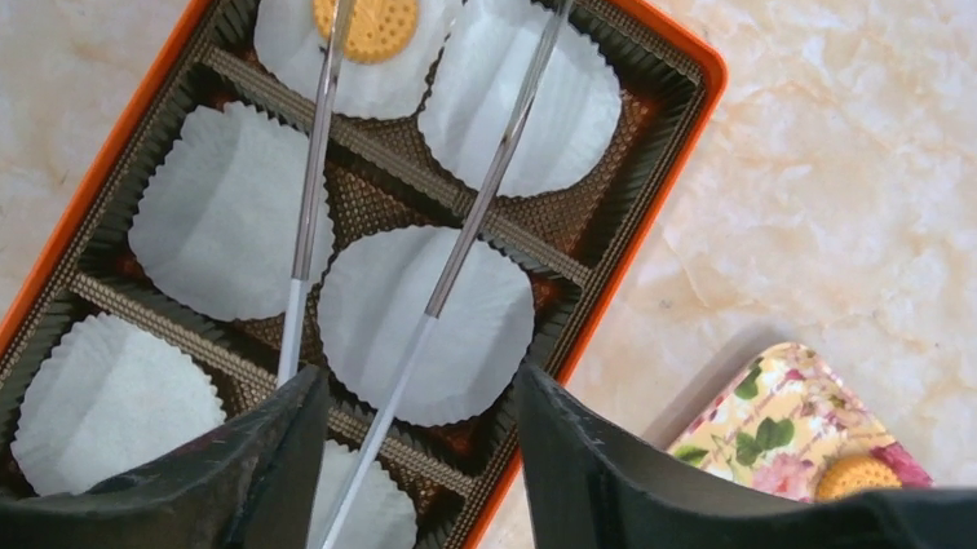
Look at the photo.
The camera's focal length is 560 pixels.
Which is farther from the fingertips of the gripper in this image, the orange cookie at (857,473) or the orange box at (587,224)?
The orange cookie
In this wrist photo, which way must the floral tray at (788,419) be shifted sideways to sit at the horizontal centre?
Left
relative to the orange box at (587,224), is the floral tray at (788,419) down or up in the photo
Down
